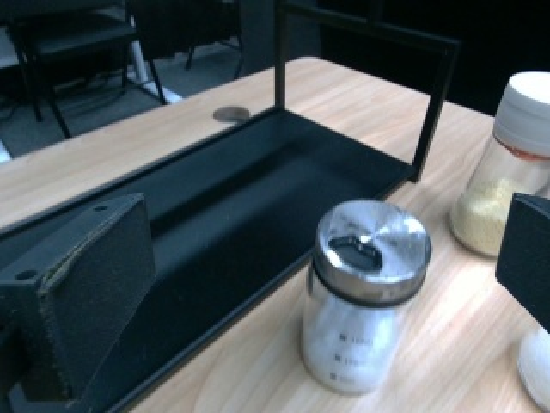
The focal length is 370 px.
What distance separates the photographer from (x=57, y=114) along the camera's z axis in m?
1.668

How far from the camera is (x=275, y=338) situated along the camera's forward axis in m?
0.208

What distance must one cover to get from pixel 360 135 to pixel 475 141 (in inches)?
4.93

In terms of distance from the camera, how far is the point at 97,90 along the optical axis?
2284mm

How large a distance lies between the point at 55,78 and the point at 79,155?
2192mm

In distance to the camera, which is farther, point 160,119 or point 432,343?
point 160,119

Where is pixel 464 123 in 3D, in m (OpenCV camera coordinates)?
(0.225, -0.099, 0.428)

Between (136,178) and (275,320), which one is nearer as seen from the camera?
(275,320)

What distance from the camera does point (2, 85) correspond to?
210.6 centimetres

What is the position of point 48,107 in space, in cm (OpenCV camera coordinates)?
(-125.9, -55.2, 214.6)

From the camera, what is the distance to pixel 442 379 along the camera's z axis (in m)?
0.188

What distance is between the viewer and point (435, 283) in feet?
0.782

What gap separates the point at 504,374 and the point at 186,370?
0.168 meters

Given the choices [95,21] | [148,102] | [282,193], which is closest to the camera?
[282,193]

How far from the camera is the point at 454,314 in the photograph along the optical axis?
0.219 m

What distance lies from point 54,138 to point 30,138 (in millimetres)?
114

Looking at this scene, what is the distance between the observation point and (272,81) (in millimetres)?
522

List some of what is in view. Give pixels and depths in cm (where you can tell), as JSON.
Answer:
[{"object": "black shelf rack", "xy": [260, 183], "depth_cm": 32.0}, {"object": "silver lid", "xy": [365, 293]}]
